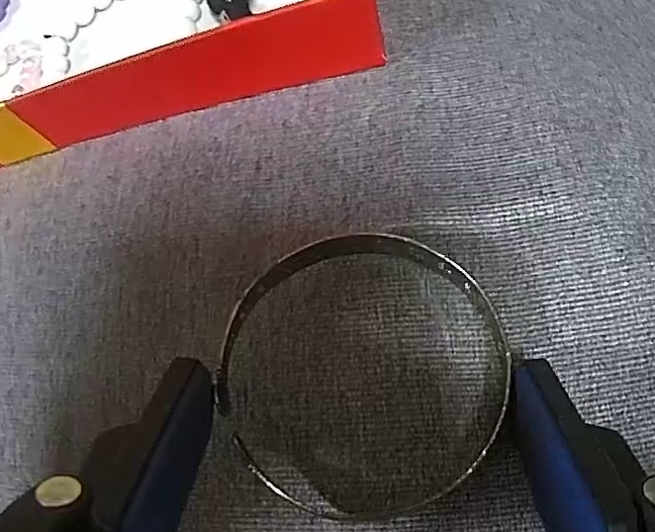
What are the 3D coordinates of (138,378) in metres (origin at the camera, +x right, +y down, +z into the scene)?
(-0.046, 0.028, 0.146)

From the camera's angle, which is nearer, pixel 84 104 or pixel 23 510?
pixel 23 510

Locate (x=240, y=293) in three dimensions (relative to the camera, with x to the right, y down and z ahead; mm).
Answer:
(-21, 7, 150)

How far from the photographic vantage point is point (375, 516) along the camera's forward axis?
0.383 feet

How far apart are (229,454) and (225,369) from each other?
0.064ft

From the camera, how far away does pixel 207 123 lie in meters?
0.179

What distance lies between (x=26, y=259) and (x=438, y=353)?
12.4cm

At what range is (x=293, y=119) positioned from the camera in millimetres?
171

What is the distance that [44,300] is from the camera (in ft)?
0.539

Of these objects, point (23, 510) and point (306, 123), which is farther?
point (306, 123)

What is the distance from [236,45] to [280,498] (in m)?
0.114

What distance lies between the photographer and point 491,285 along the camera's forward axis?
0.135 m

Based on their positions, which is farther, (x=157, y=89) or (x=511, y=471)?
(x=157, y=89)

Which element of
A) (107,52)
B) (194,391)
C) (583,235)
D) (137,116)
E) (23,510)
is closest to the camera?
(23,510)

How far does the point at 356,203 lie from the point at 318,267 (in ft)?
0.063

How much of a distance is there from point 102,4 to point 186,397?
172 mm

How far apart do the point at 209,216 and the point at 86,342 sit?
0.047 m

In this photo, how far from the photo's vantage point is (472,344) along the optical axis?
130mm

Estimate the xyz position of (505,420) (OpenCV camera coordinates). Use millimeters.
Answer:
(36, 32, 121)

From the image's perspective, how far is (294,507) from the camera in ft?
0.408

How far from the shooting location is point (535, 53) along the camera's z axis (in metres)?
0.163

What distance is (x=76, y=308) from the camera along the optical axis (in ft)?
0.525

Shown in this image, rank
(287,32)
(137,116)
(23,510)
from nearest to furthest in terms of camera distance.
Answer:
(23,510) → (287,32) → (137,116)
